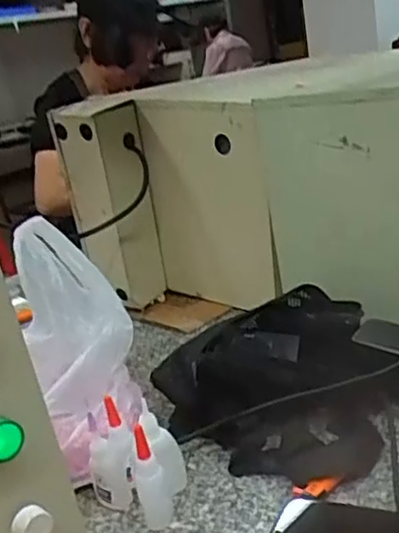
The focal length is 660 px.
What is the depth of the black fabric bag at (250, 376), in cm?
65.7
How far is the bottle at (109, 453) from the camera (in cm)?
58.5
